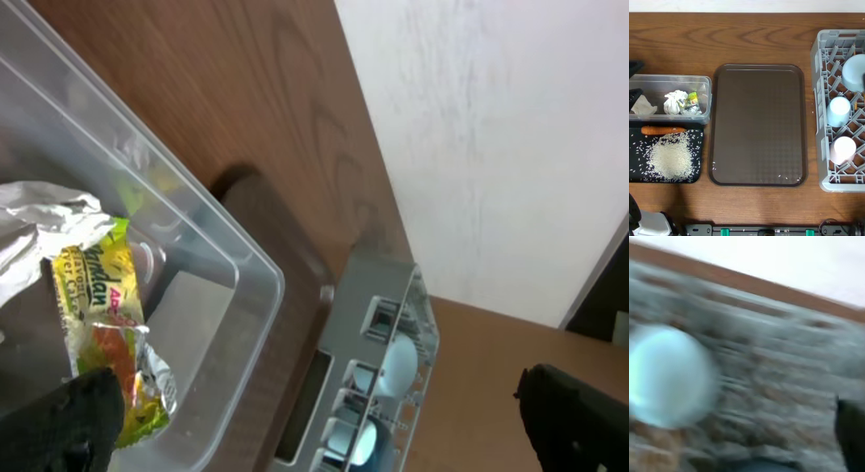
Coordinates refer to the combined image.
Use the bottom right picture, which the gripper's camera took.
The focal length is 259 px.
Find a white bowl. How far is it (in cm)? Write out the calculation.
Position in the image: (662, 375)
Endpoints: (646, 422), (678, 329)
Apparent size = sqrt((678 - 646)^2 + (422 - 329)^2) = 98 px
Physical size ≈ 11.0 cm
Depth = focal length * physical size / apparent size = 259 * 11.0 / 98 = 29.1 cm
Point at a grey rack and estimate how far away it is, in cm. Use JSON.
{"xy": [776, 329], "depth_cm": 40.9}
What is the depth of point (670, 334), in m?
0.311
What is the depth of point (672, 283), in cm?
36.9
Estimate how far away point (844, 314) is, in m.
0.604
